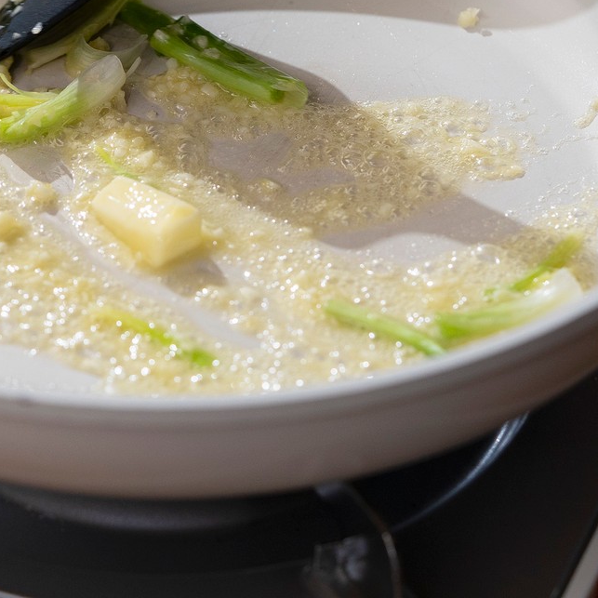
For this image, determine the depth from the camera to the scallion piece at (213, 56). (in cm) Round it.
47 cm
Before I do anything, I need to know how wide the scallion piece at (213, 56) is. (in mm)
9 mm
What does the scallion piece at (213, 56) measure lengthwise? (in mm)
48 mm
